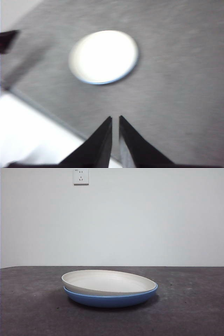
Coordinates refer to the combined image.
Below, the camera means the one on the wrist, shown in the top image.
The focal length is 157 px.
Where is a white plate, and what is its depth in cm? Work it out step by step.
Position in the image: (103, 56)
Edge pixels: (69, 57), (138, 57)
Span in the image = 138 − 69 = 69 px
Physical span ≈ 24.6 cm
Distance = focal length × physical span / span in the image = 157 × 24.6 / 69 = 56.0 cm
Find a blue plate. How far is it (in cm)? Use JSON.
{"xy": [121, 77], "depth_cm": 46.2}
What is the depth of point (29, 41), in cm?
65.7
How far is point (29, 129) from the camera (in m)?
0.445
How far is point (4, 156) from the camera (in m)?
0.417
